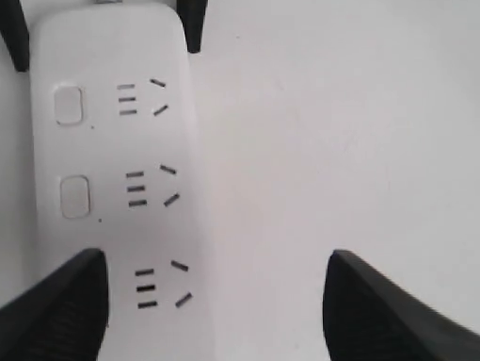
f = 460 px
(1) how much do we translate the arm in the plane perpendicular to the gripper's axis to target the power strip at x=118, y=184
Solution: Left by 3.9cm, up by 0.2cm
